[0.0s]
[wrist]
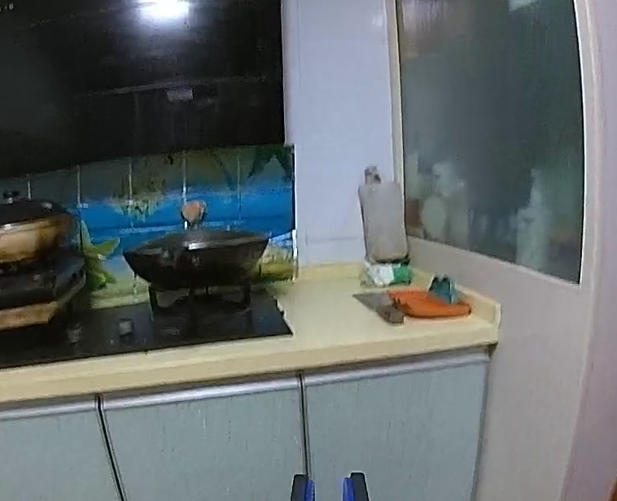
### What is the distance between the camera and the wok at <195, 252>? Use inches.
~37.0 inches

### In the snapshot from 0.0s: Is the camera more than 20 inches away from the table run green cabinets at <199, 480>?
yes

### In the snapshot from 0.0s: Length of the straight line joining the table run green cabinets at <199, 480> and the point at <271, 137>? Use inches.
~32.1 inches

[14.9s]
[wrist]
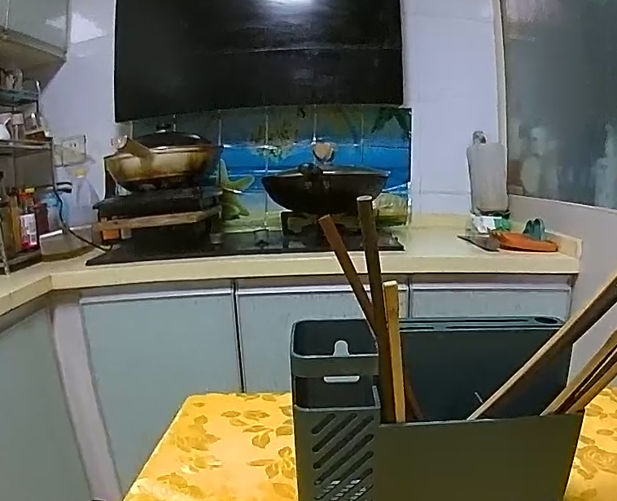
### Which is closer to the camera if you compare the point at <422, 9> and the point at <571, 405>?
the point at <571, 405>

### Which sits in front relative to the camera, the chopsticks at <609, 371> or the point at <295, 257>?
the chopsticks at <609, 371>

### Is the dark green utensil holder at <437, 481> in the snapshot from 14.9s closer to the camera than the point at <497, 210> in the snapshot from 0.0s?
yes

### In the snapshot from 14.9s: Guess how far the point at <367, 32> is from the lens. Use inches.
~54.0 inches

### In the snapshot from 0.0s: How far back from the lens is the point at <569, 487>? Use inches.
~27.4 inches

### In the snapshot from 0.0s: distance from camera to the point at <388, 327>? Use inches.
~37.4 inches

